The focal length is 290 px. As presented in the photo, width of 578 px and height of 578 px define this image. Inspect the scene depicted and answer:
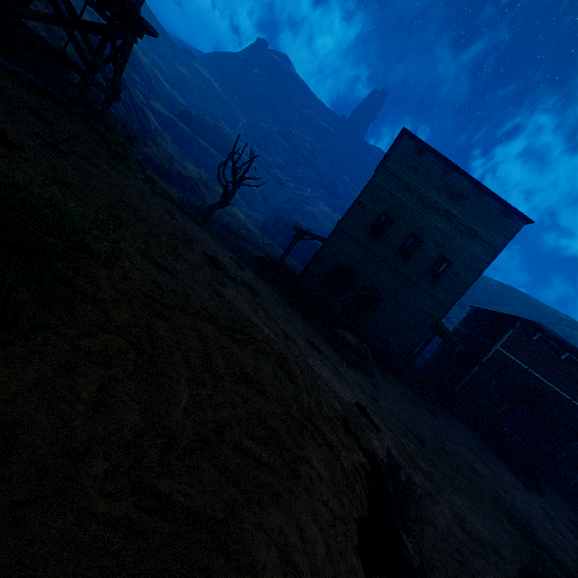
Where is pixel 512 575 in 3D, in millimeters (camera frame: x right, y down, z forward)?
(5260, 6748, 6801)

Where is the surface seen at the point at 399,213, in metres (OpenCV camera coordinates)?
(6.16, -4.20, 16.09)

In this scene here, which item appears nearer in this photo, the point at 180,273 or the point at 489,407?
the point at 180,273

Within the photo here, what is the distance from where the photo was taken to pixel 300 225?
152ft

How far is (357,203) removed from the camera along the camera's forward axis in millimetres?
16297

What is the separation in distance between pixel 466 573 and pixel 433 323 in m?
12.4

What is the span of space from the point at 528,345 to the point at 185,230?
20201 mm

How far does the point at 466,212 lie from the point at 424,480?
45.2ft

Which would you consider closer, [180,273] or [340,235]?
[180,273]

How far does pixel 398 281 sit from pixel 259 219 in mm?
45416

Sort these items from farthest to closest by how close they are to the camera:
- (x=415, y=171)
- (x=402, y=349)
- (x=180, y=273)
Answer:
(x=402, y=349) > (x=415, y=171) > (x=180, y=273)

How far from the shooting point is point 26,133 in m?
5.05

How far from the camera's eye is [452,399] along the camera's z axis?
18.6 metres

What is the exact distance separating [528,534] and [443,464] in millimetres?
3104

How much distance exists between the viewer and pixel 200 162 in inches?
2012

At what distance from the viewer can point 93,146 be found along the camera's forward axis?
8.60 metres

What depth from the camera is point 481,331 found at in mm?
20547

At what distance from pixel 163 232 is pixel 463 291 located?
1607 cm

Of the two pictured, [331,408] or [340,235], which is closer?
[331,408]

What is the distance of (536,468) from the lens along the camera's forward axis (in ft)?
50.8

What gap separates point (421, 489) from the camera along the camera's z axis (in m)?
6.96

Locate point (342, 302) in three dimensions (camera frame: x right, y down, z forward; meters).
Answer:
(3.18, 0.78, 17.11)

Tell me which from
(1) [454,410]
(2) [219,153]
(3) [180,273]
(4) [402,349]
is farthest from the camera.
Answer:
(2) [219,153]
